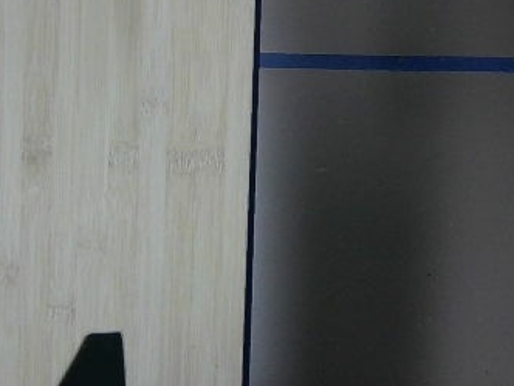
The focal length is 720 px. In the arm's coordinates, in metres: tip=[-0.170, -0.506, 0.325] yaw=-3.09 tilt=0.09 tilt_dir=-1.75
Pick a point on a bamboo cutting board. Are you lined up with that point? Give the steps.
Bamboo cutting board: pixel (70, 152)
Going straight down, the gripper lands at: (294, 164)
Gap right in the picture ≈ -0.146 m
Gap up in the picture ≈ 0.014 m
Picture right, in the arm's axes = (cos(yaw), sin(yaw)) = (cos(-3.09), sin(-3.09)) = (-0.999, -0.052)
Picture up, in the arm's axes = (-sin(yaw), cos(yaw)) = (0.052, -0.999)
Move = gap right * picture right + gap up * picture up = -0.146 * (-0.999, -0.052) + 0.014 * (0.052, -0.999) = (0.147, -0.006) m
Target = tip + move = (-0.170, -0.506) + (0.147, -0.006) = (-0.023, -0.512) m
Length of the move = sqrt(0.147^2 + (-0.006)^2) = 0.147 m
Lined up (within 0.02 m)? 0.147 >= 0.02, so no
